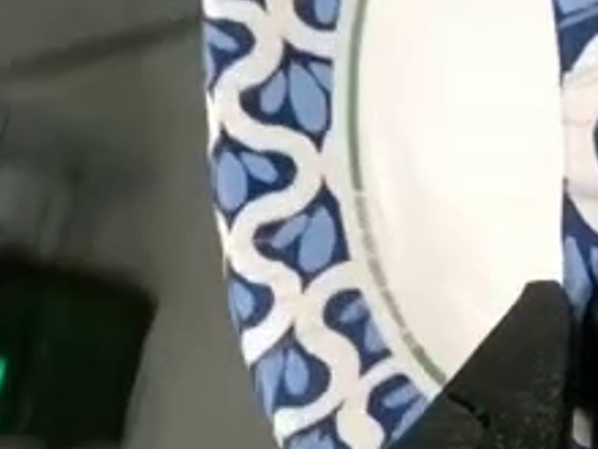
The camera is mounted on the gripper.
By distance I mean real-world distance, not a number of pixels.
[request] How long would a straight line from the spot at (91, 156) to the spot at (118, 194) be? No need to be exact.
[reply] Roughly 26 centimetres.
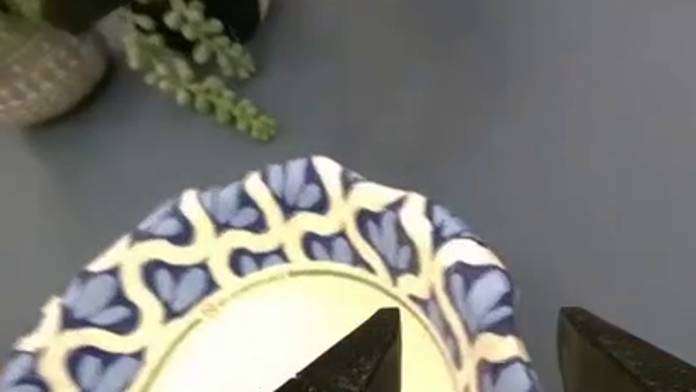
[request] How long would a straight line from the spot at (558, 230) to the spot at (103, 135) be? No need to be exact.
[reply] Roughly 29 centimetres.
